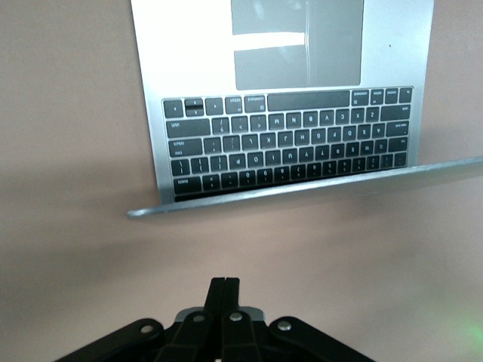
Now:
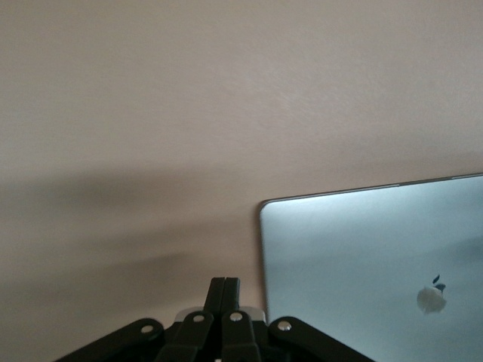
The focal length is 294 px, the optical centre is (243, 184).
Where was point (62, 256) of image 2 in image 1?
out of view
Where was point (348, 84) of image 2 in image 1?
out of view
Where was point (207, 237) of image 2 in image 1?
[79, 19]
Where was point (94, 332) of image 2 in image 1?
out of view
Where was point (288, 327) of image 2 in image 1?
on the gripper
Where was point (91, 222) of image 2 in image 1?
out of view
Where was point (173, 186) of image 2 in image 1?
out of view
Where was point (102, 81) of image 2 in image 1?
out of view
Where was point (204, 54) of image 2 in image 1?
out of view
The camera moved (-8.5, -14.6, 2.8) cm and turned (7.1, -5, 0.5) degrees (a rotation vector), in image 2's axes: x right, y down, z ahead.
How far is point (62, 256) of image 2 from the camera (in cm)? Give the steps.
In image 1: out of view, so can't triangulate
Depth by eye ≈ 21.8 cm
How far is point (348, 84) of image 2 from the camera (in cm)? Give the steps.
In image 1: out of view, so can't triangulate
Depth by eye ≈ 23.7 cm
